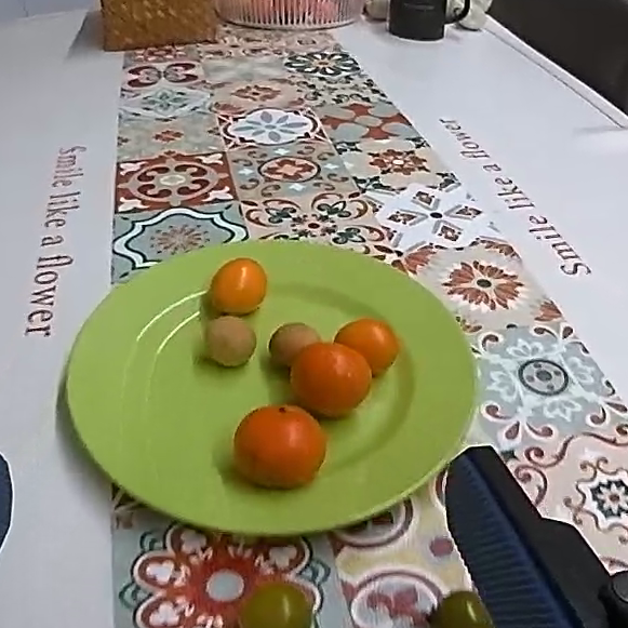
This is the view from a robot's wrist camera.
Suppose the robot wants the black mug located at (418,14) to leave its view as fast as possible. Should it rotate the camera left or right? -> left
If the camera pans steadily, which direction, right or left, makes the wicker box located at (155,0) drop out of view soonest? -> right
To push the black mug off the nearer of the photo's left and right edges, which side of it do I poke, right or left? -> left
